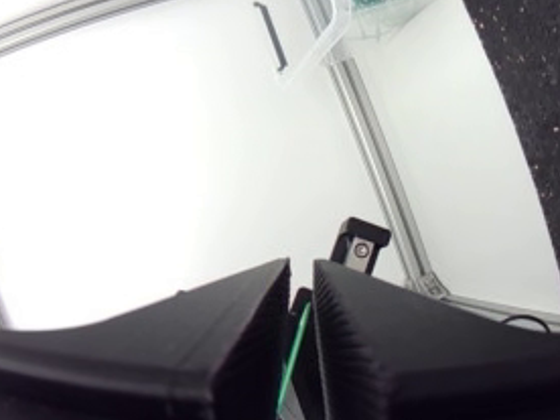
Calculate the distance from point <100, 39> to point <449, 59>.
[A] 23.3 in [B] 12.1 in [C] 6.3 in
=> [A]
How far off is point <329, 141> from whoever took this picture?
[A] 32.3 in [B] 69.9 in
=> [A]
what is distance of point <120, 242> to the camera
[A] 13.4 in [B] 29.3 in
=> [B]
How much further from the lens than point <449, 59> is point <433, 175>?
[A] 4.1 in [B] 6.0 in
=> [B]
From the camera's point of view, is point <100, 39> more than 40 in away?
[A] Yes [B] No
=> [B]
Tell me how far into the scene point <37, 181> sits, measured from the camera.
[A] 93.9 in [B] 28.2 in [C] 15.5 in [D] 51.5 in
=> [B]
